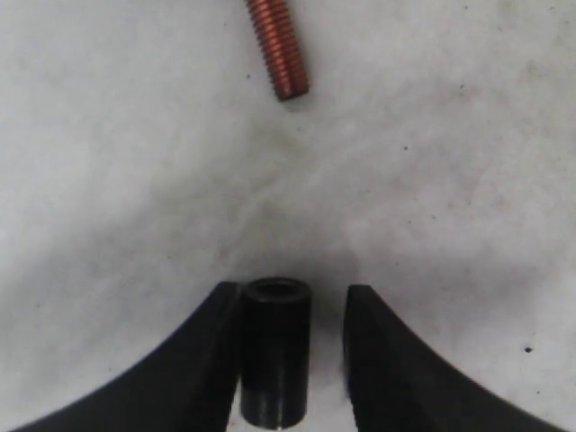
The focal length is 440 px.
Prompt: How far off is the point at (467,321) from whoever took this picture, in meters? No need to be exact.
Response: 0.13

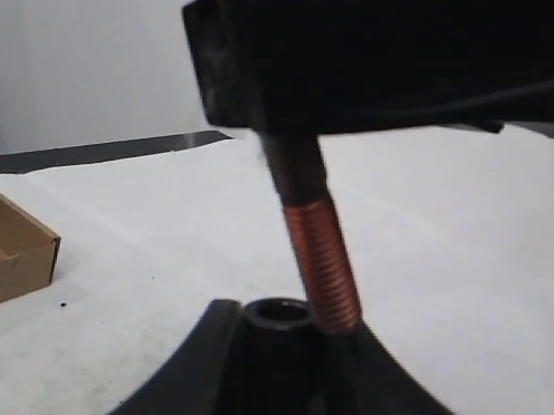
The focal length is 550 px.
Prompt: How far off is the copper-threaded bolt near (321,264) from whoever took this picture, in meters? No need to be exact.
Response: 0.10

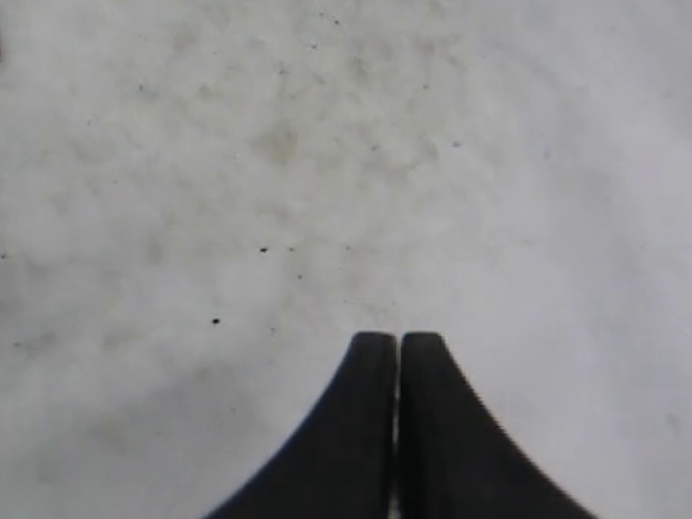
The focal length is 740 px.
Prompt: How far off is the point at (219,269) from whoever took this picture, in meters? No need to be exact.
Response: 0.24

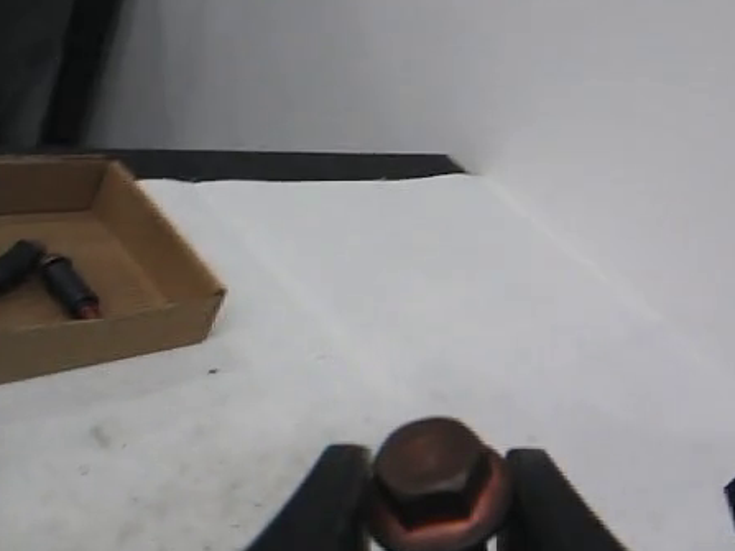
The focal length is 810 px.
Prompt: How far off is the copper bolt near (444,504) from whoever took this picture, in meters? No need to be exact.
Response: 0.10

